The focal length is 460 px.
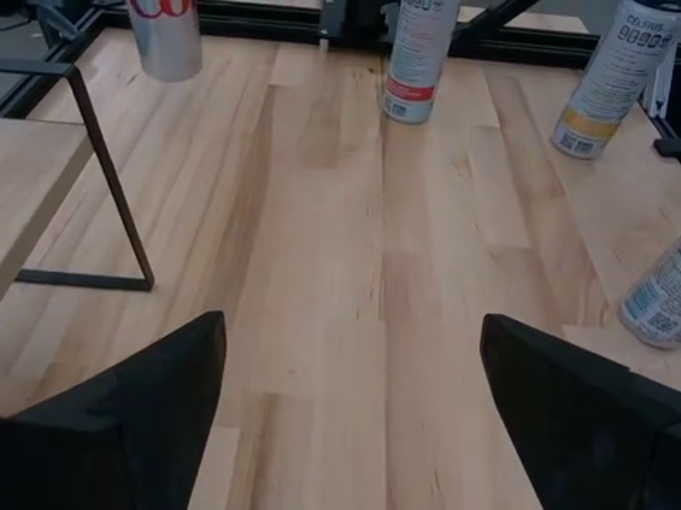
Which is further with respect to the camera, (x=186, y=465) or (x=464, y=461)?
(x=464, y=461)

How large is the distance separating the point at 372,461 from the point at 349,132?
348 millimetres

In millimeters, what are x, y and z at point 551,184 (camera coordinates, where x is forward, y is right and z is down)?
(480, 217, -72)

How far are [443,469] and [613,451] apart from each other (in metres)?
0.243

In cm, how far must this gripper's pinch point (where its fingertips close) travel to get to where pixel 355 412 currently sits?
21.2

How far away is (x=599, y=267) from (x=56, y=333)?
44.4cm

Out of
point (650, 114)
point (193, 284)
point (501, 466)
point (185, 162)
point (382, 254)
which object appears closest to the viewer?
point (501, 466)

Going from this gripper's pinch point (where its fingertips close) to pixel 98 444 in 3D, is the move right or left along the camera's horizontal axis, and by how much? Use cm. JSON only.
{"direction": "left", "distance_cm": 3.5}

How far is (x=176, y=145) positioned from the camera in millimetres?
472

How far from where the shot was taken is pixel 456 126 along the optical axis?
0.535 m

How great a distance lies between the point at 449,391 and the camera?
1.051 ft

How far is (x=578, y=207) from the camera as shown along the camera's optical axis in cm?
46.0

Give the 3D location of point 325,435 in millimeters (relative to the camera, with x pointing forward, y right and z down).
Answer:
(293, -10, 116)

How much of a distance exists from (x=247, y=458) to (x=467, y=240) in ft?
0.853

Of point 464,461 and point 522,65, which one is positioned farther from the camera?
point 522,65

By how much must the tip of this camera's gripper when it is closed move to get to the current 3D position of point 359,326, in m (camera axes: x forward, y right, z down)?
(0.238, 0.008, 0.034)

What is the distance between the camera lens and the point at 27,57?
7.344ft

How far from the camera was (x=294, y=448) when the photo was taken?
0.286m

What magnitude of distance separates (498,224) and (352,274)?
15.4 centimetres

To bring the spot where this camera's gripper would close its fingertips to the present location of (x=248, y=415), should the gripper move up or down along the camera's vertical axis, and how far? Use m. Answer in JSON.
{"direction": "down", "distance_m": 0.085}

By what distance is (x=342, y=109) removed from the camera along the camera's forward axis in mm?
540

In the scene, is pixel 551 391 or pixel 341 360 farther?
pixel 341 360

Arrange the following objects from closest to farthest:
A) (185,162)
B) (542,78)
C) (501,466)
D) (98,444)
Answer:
(98,444) < (501,466) < (185,162) < (542,78)

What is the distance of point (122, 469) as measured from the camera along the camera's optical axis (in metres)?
0.059

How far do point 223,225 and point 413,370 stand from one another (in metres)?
0.204

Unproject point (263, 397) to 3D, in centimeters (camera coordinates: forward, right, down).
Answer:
(30.5, -5.2, 9.6)

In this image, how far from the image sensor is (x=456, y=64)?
0.638m
